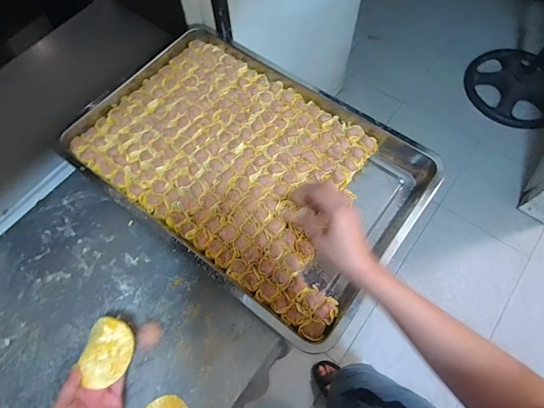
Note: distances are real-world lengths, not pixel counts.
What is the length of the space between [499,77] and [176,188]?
71.29 inches

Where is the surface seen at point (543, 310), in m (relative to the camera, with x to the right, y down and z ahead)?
(0.999, 0.393, 1.236)

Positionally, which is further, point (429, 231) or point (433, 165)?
point (429, 231)

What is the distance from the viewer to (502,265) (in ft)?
4.358

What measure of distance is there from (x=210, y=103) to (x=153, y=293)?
35.9 cm

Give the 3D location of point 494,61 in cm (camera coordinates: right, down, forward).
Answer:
(111.0, -70.9, 170.8)

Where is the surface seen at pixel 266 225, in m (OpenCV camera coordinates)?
(-0.010, 0.034, 0.546)

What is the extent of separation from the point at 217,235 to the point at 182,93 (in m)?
0.303

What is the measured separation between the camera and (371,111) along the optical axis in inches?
65.00

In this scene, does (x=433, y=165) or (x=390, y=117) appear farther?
(x=390, y=117)

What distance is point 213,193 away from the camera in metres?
0.578

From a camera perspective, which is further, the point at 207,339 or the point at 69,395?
the point at 207,339

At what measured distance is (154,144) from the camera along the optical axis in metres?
0.620

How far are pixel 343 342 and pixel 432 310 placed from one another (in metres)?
0.955

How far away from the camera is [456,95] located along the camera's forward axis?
1.756 metres

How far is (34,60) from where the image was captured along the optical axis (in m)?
0.933

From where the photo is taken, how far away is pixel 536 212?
1354 mm

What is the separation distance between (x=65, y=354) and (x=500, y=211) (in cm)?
155.2

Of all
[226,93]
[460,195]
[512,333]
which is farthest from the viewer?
[460,195]

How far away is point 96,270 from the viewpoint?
0.561 meters

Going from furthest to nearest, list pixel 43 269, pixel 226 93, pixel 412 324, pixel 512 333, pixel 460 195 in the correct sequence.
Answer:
pixel 460 195, pixel 512 333, pixel 226 93, pixel 43 269, pixel 412 324

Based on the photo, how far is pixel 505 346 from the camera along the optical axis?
1194 mm

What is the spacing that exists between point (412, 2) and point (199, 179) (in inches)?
65.78
